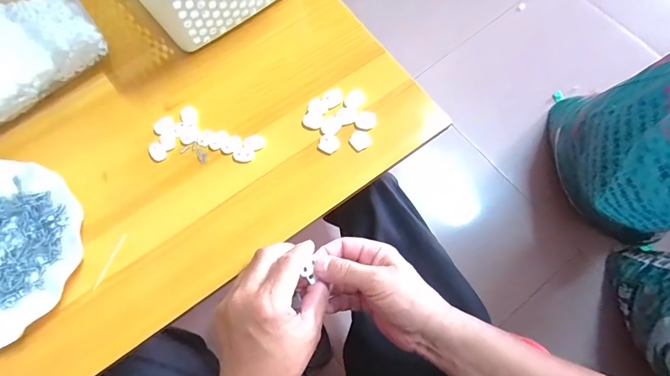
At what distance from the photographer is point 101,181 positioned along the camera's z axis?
0.41 metres

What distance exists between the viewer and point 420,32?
3.698ft

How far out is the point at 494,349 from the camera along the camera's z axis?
0.972ft

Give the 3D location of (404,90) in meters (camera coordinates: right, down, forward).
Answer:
(0.081, -0.113, 0.421)

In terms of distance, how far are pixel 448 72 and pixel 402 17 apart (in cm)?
23.9

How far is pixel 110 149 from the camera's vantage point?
41.7 centimetres

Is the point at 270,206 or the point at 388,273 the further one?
the point at 270,206

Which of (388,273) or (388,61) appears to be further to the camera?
(388,61)

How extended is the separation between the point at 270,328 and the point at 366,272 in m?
0.09

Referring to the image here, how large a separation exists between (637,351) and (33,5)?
1.20 metres

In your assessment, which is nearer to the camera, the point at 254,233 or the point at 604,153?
the point at 254,233

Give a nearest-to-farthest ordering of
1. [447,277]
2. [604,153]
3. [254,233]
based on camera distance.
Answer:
1. [254,233]
2. [447,277]
3. [604,153]

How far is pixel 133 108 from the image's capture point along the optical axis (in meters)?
0.43

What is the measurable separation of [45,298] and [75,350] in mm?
58

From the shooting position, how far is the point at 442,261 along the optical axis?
17.89 inches

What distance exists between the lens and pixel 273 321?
276 millimetres

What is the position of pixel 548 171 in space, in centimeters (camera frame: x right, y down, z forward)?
(52.3, -4.1, 89.0)

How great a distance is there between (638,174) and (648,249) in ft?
1.19

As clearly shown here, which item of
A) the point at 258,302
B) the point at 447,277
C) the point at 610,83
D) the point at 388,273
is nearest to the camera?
the point at 258,302

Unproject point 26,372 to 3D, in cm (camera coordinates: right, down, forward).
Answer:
(-29.6, 17.7, 34.8)

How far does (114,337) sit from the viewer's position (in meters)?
0.37

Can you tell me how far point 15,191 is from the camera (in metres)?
0.40

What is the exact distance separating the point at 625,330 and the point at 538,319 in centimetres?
19.0
